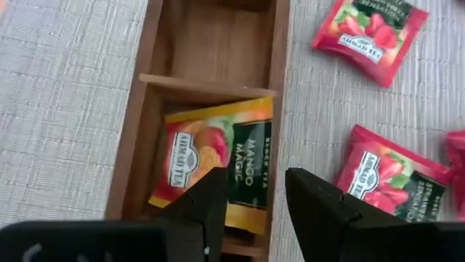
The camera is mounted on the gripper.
1. Please tell me the depth of the red strawberry sachet near (389,177) as seen from the camera. Report lengths in cm. A rough figure will do.
16 cm.
2. Give me the side offset to the red strawberry sachet near (389,177), measured from the fingertips. Report lengths in cm. A rough figure will do.
Right by 9 cm.
3. Does pointing the jaws straight at the wooden tray near (211,62) require an upward or a downward shift in the gripper camera image?
Up.
4. Is the wooden tray near (211,62) positioned to the left or right of the gripper in this frame?
Left.
5. How far in front of the end effector tip, along its axis, is the wooden tray near (211,62), in cm? A rough figure will do.
8 cm.
6. Gripper frame: the red strawberry sachet near (389,177)'s up/down offset from the tool axis, in cm? A rough figure will do.
Down by 3 cm.
